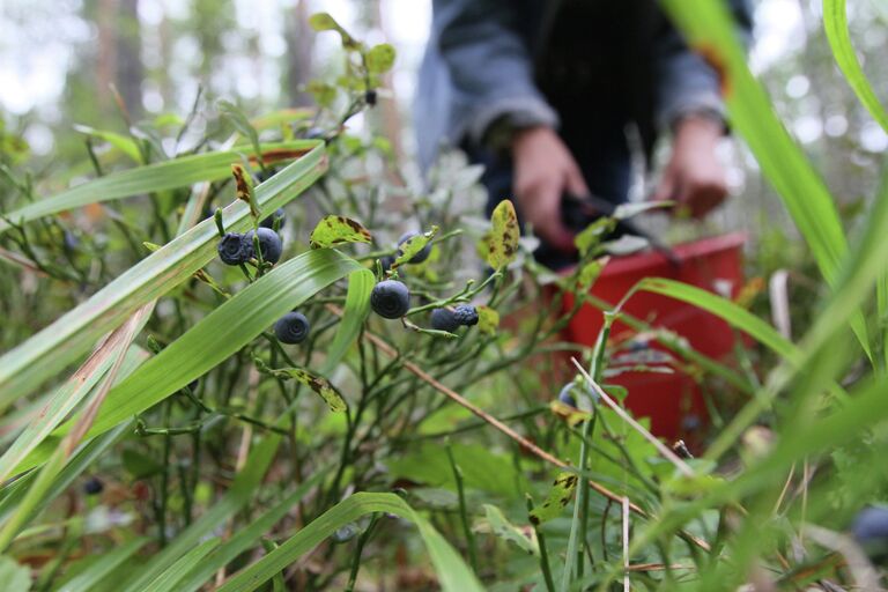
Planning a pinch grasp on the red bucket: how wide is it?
20.0 cm
